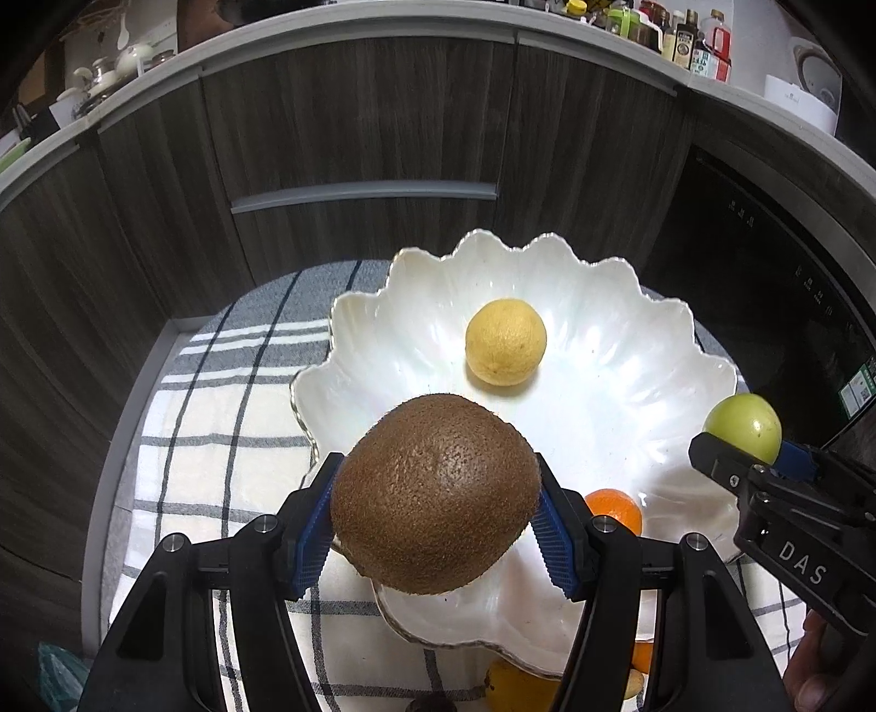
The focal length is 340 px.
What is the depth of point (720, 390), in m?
0.175
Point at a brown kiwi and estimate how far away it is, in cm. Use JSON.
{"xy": [434, 494], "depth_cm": 7.5}
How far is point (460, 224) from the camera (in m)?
0.677
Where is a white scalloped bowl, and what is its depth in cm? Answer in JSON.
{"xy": [630, 329], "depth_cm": 23.7}
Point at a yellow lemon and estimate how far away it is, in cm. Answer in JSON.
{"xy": [505, 340], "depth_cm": 19.9}
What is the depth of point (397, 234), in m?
0.691
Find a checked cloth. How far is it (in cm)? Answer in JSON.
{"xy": [220, 439], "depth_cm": 20.5}
